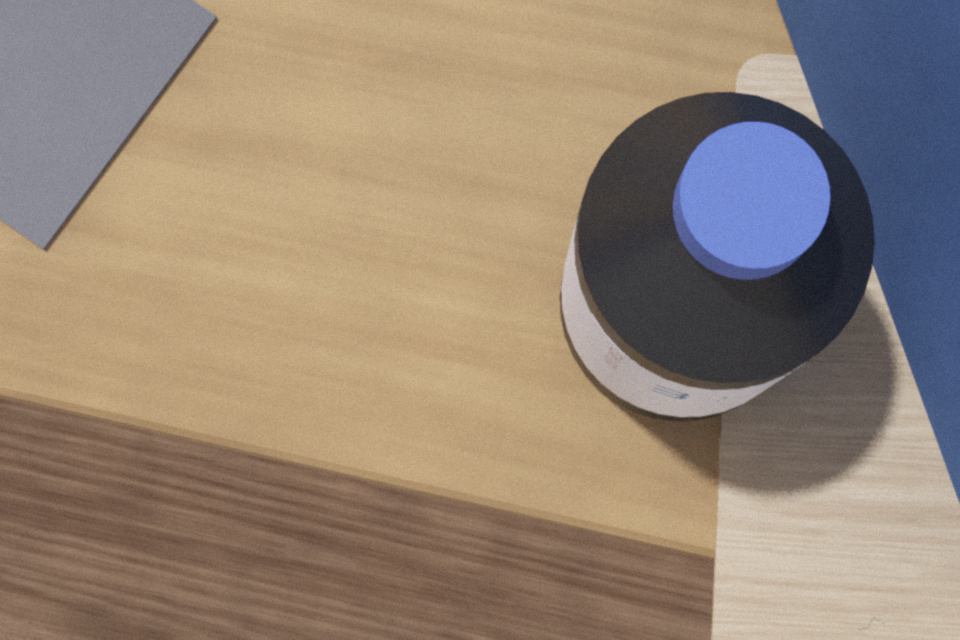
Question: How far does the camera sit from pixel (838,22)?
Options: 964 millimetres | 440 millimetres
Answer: 440 millimetres

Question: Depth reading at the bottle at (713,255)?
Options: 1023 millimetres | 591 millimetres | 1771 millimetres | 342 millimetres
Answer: 342 millimetres

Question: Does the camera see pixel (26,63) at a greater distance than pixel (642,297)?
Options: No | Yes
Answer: Yes

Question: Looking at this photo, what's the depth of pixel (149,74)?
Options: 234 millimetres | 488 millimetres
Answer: 488 millimetres

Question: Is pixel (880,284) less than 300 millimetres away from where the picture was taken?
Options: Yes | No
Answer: No

